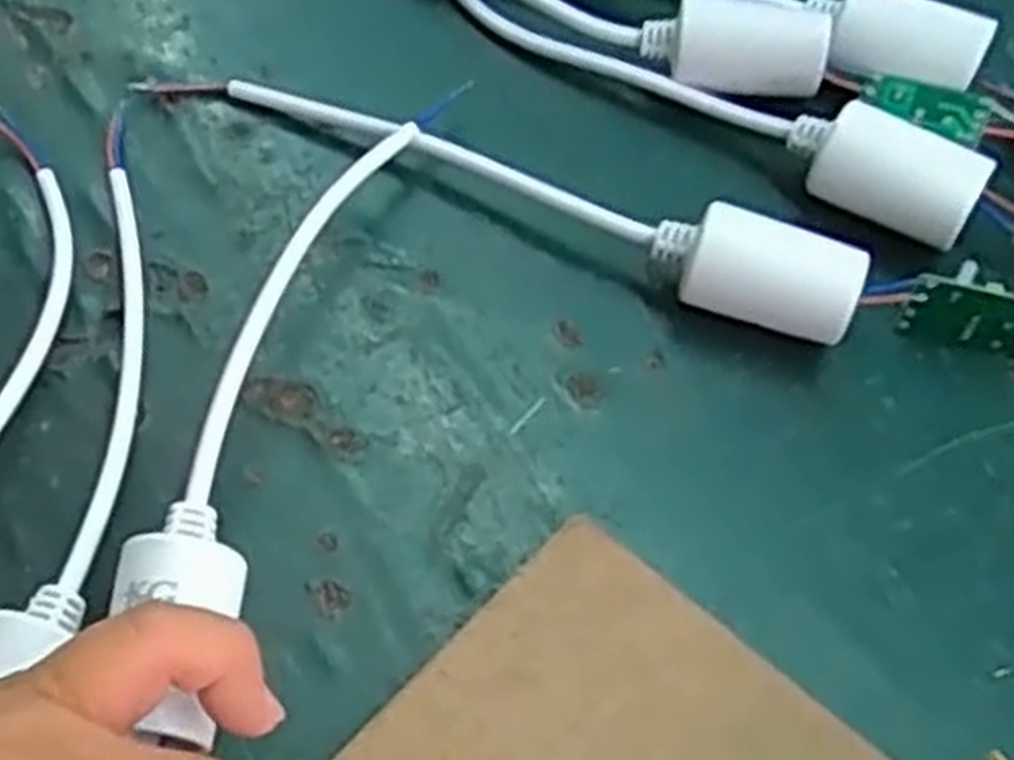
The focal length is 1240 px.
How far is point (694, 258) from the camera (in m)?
0.332
